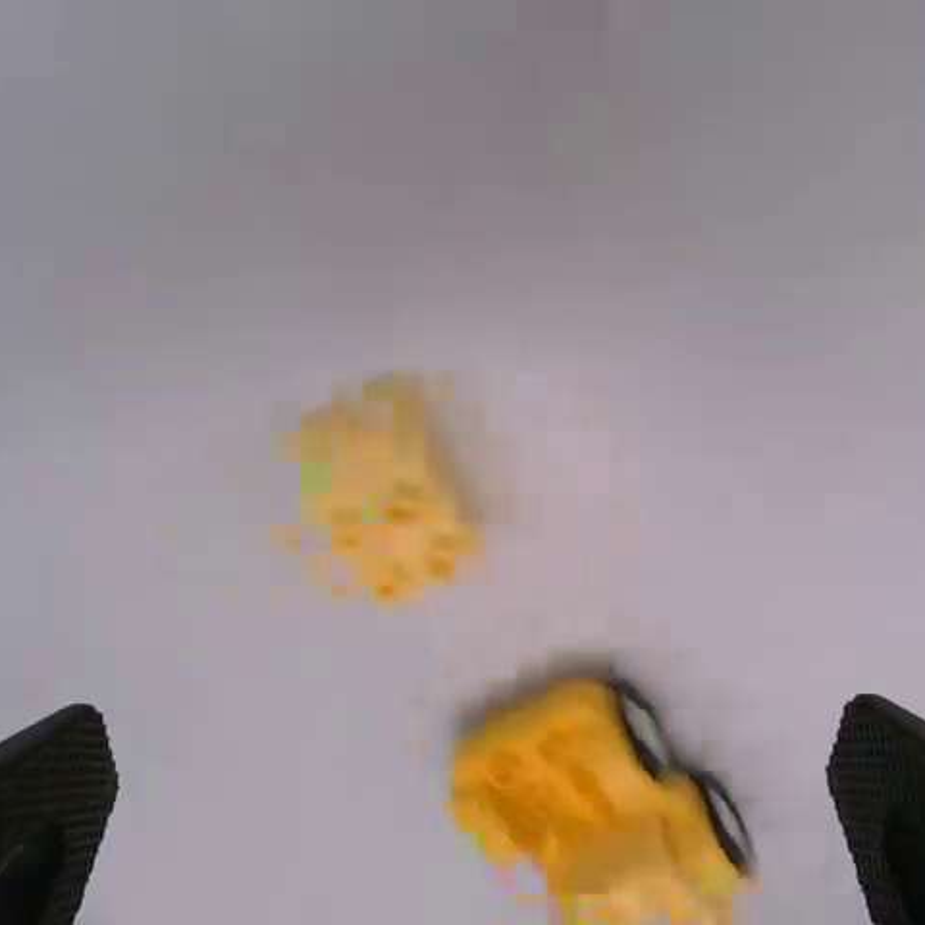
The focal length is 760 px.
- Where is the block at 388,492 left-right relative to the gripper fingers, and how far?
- Approximately 2.0 cm to the left.
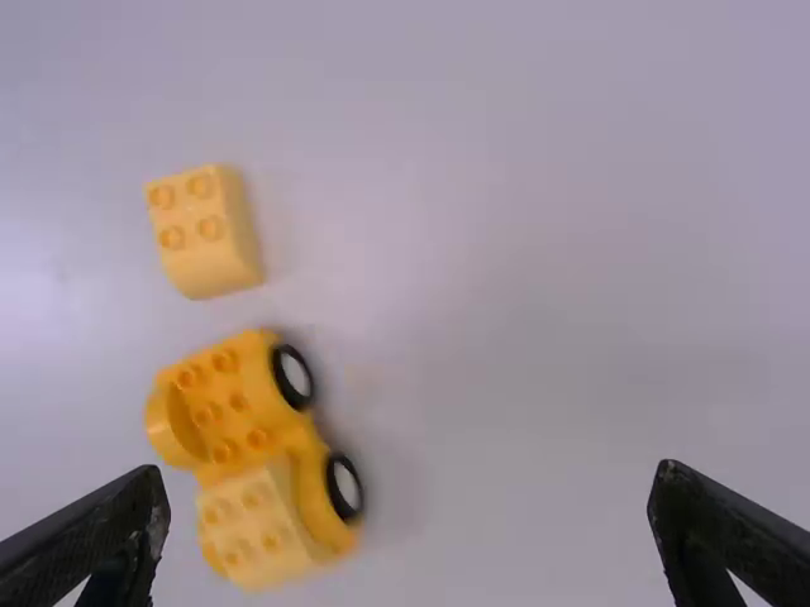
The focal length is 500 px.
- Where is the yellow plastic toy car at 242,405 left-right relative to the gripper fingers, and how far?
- Approximately 6.3 cm to the left.
